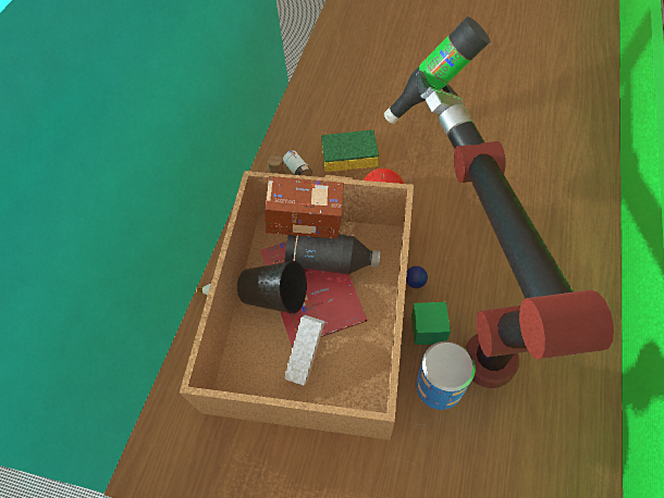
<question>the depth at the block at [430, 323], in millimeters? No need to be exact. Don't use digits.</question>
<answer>eight hundred twenty-eight millimetres</answer>
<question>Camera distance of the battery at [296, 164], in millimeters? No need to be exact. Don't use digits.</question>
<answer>one thousand forty millimetres</answer>
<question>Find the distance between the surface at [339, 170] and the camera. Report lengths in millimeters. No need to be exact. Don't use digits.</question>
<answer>one thousand sixty-four millimetres</answer>
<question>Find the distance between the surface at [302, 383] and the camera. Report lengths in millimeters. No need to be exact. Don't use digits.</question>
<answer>eight hundred eleven millimetres</answer>
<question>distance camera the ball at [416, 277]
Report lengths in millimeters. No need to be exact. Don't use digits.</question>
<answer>eight hundred eighty-nine millimetres</answer>
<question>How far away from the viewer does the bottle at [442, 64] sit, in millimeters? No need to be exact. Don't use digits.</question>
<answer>nine hundred twenty-five millimetres</answer>
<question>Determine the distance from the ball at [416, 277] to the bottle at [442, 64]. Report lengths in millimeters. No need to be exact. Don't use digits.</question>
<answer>three hundred eighty-three millimetres</answer>
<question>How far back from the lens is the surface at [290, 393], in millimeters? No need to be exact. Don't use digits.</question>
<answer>eight hundred thirty-one millimetres</answer>
